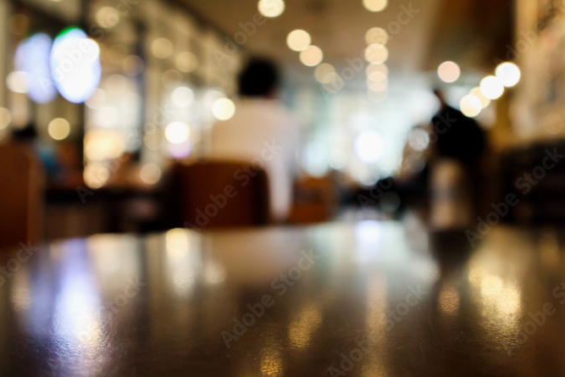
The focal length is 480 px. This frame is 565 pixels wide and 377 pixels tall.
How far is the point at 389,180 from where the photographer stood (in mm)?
6141

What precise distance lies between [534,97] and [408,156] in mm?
1907

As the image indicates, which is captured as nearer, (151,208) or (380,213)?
(151,208)

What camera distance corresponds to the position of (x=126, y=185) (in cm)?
303

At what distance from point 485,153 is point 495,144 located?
2.37m

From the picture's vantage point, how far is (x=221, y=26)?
27.5 ft

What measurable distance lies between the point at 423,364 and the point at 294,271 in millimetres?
339

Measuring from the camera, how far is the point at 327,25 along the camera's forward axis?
8.32 metres

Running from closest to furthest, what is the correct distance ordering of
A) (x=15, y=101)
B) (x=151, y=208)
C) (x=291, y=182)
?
(x=291, y=182) → (x=151, y=208) → (x=15, y=101)

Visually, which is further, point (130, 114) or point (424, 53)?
point (424, 53)

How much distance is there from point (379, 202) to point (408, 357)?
7.12 meters

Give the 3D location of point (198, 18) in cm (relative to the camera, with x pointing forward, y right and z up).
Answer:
(786, -136, 277)

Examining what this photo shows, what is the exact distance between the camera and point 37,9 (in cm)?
463

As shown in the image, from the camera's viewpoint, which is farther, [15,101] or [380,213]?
[380,213]

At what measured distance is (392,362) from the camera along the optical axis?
25 cm

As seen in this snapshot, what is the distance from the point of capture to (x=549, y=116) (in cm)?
379

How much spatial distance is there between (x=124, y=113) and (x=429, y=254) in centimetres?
634

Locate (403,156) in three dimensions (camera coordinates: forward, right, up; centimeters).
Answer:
(601, 155, 41)

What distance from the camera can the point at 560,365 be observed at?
0.25 m

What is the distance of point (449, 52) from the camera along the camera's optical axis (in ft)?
30.9

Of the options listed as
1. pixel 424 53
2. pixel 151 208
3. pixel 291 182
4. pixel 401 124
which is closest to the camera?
pixel 291 182

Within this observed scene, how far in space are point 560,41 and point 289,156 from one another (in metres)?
2.37

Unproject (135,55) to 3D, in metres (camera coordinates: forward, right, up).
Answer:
(6.30, -1.89, 1.73)
